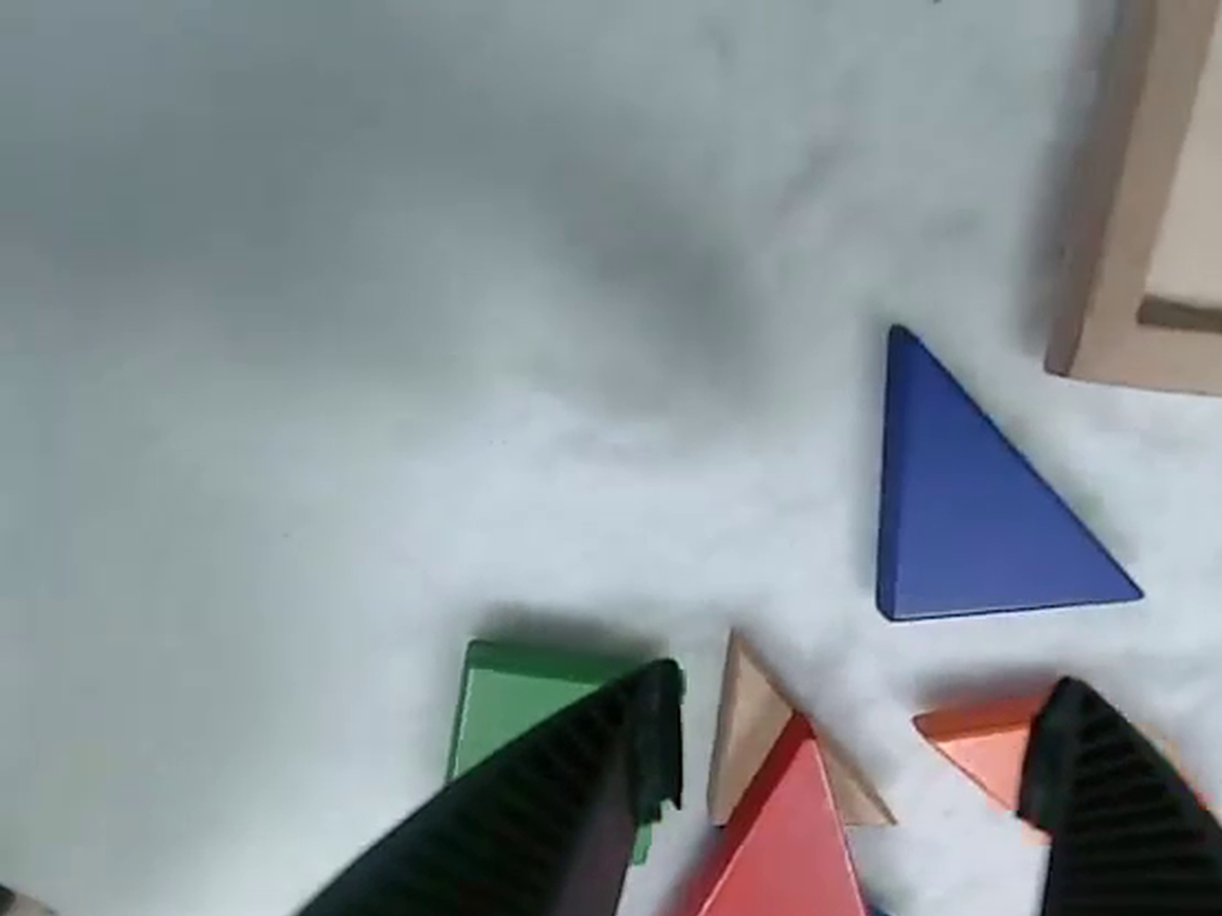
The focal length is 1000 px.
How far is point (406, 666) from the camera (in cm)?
16.8
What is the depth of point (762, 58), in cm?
15.2
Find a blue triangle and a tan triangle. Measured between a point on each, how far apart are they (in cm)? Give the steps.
Blue triangle: at (980, 538), depth ≈ 18.7 cm
Tan triangle: at (756, 710), depth ≈ 18.6 cm
Gap across the image ≈ 5.3 cm
Depth gap = 18.7 − 18.6 = 0.1 cm
Straight-line distance = √(gap across the image² + depth gap²) = √(5.3² + 0.1²) = 5.3 cm
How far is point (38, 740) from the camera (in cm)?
15.7
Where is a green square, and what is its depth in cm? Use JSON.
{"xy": [516, 683], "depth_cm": 16.6}
